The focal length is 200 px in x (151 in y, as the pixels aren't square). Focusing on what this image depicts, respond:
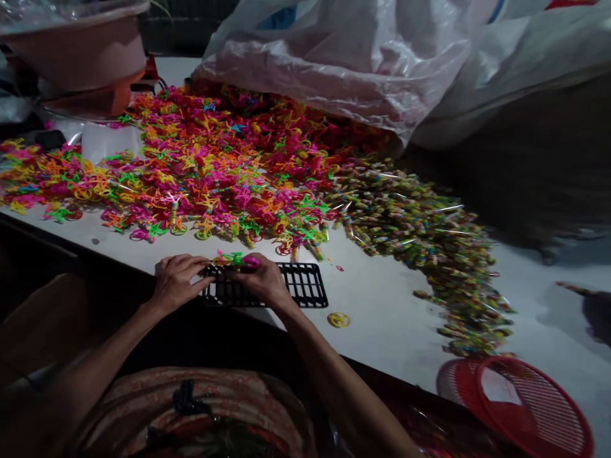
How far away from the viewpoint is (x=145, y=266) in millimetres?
285

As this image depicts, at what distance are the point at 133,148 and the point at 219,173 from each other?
0.852 feet

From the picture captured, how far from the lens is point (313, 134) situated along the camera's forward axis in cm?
60.4

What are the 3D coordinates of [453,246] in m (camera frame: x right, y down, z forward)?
(0.254, 0.047, 0.556)

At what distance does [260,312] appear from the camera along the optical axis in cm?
35.2

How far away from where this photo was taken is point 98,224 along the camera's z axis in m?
0.274

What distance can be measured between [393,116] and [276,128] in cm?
23.4

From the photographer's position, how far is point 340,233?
52.9cm

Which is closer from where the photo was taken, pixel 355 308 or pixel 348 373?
pixel 348 373

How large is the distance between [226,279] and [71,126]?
2.113ft

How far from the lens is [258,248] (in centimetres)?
41.4

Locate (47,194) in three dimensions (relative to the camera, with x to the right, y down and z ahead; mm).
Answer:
(-492, -97, 237)

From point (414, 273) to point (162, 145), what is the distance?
2.229 ft

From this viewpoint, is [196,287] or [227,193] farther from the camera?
[227,193]

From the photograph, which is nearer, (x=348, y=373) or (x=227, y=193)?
(x=348, y=373)

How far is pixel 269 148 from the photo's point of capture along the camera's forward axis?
569 millimetres

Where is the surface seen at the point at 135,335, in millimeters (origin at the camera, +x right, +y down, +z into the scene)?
(-217, 199, 209)

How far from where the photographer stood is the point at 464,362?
47.7 cm

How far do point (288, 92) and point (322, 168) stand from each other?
0.246 metres

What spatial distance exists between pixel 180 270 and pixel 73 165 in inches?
15.29

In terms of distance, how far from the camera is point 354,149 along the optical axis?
62.9cm
